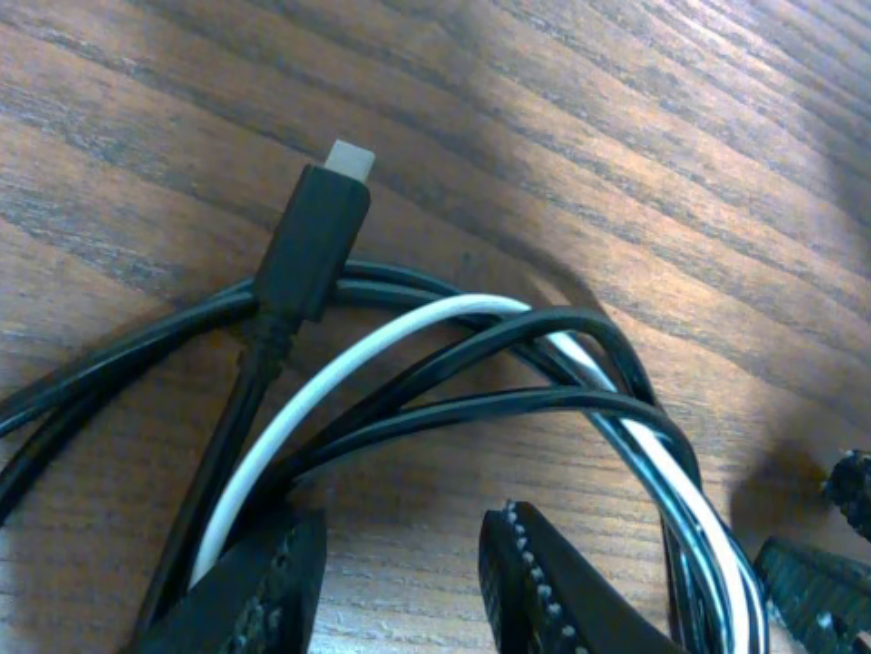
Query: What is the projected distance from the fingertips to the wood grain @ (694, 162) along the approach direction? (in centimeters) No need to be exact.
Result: Approx. 7 cm.
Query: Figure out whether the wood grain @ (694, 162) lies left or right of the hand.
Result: Right.
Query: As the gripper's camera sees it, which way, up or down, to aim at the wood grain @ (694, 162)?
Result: Up.
